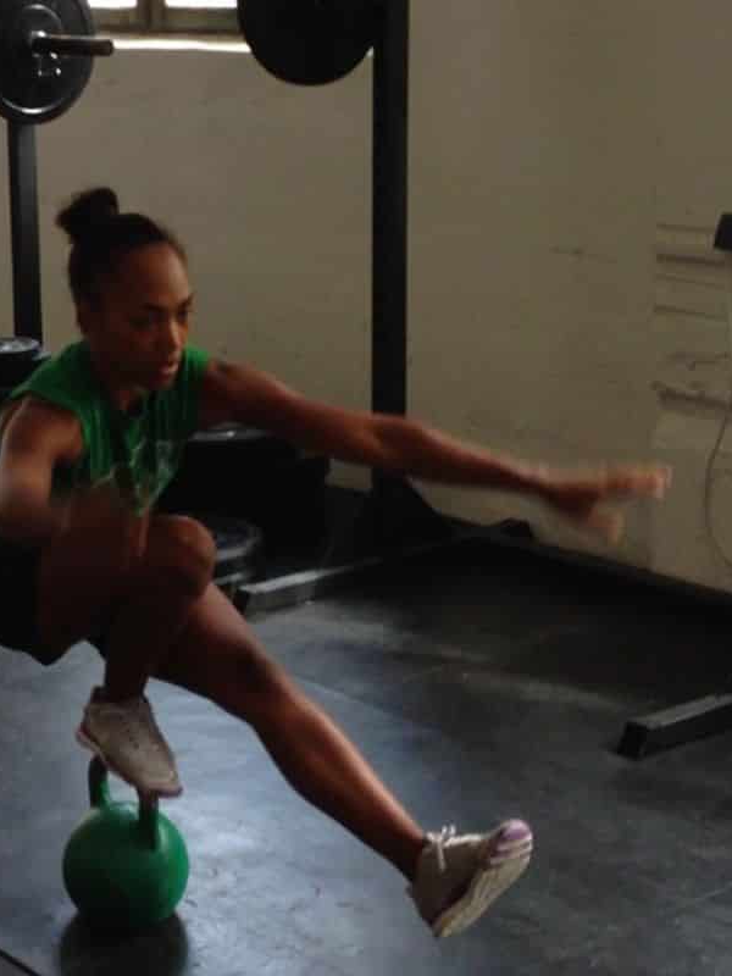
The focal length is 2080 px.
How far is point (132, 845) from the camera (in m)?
2.615
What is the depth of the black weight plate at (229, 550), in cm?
427.7
